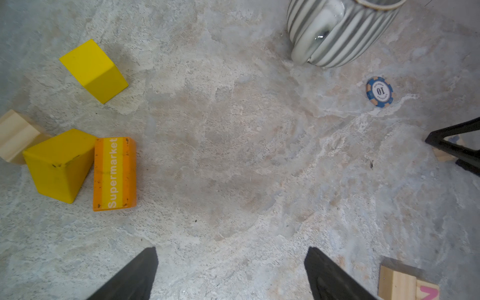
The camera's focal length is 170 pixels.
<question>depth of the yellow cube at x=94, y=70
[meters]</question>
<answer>Around 0.140m</answer>
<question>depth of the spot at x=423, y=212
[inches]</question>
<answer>Around 8.3in</answer>
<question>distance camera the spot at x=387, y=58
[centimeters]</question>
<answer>Around 24.1cm</answer>
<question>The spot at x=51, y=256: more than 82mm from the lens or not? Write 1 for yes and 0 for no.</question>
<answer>1</answer>
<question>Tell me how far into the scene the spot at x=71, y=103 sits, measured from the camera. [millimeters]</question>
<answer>Around 160mm</answer>
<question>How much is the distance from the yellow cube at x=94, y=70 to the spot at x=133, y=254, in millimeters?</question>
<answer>Around 151mm</answer>
